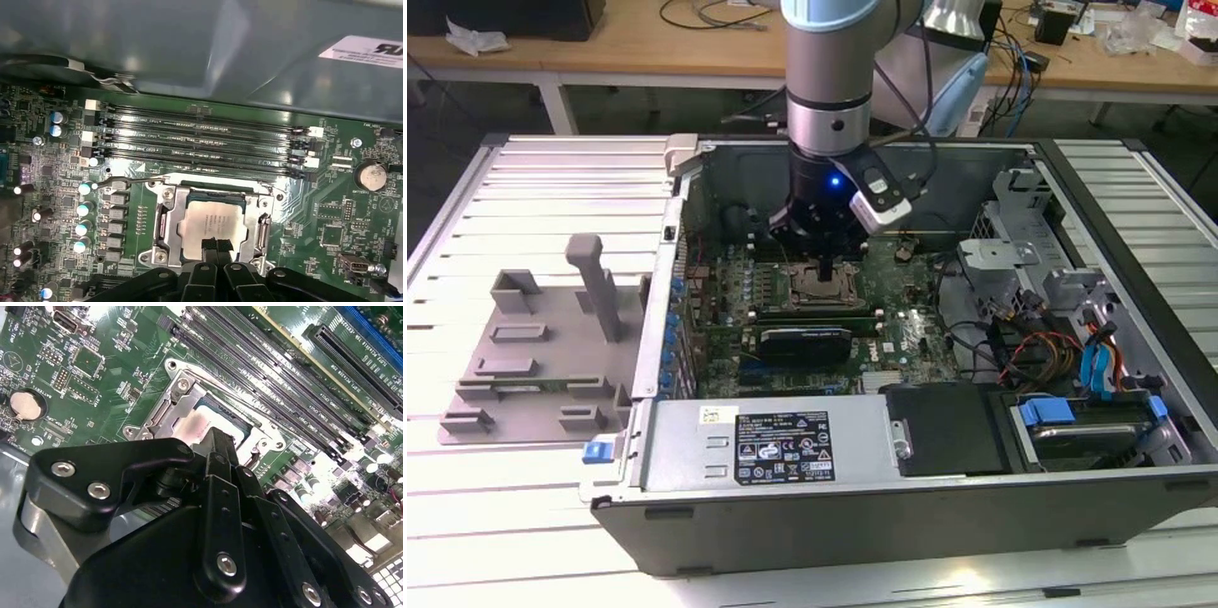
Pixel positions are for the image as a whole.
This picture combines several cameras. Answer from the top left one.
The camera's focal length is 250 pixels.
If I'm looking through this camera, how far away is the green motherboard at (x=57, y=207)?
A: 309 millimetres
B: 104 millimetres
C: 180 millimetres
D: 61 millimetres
C: 180 millimetres
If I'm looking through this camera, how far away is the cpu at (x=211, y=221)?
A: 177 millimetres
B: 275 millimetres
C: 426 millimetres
A: 177 millimetres
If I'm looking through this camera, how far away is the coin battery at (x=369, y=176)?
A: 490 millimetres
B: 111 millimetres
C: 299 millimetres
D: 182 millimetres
D: 182 millimetres
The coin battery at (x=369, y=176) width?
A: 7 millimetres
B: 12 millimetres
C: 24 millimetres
C: 24 millimetres
